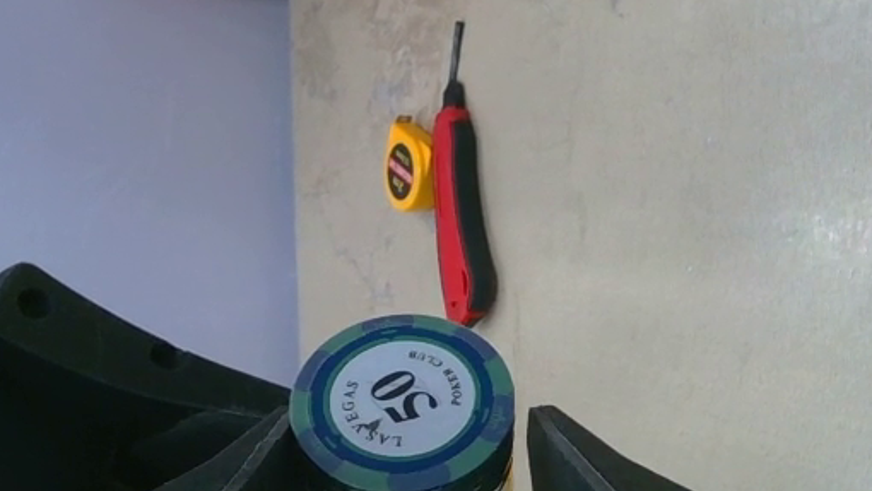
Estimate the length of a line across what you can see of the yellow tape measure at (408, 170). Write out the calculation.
True size: about 6.8 cm
Edges: (407, 117), (410, 211)
Size in pixels = sqrt((410 - 407)^2 + (211 - 117)^2) = 94 px
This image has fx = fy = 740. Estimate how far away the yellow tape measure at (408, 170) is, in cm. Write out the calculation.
Depth = focal length * true size / size in pixels = 740 * 6.8 / 94 = 53.5 cm
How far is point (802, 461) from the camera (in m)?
0.29
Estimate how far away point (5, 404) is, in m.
0.17
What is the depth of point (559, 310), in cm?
41.2
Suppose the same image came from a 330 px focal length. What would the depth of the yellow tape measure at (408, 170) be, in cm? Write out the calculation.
Depth = focal length * true size / size in pixels = 330 * 6.8 / 94 = 23.9 cm
